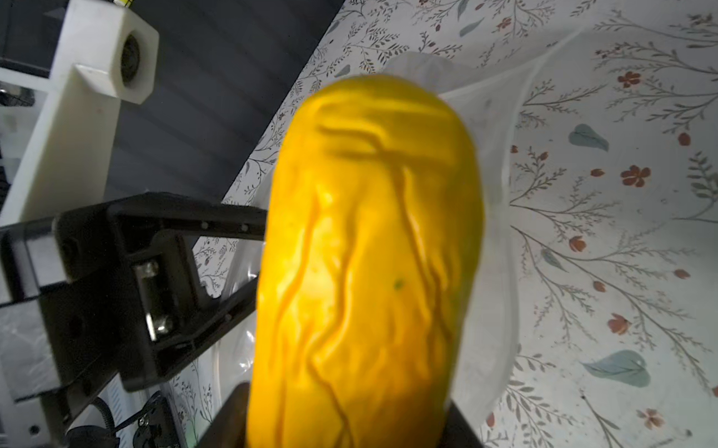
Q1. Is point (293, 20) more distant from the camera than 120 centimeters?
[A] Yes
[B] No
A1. [B]

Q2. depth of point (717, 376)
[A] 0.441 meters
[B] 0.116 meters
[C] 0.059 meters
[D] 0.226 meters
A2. [D]

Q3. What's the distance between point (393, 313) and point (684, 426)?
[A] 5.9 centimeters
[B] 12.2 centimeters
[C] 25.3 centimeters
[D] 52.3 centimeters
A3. [C]

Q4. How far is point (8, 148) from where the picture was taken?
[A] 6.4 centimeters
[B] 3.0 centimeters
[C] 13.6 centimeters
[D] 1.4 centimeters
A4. [C]

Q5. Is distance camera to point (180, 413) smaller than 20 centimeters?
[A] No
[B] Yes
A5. [A]

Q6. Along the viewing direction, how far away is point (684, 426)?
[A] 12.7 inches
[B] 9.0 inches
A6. [B]

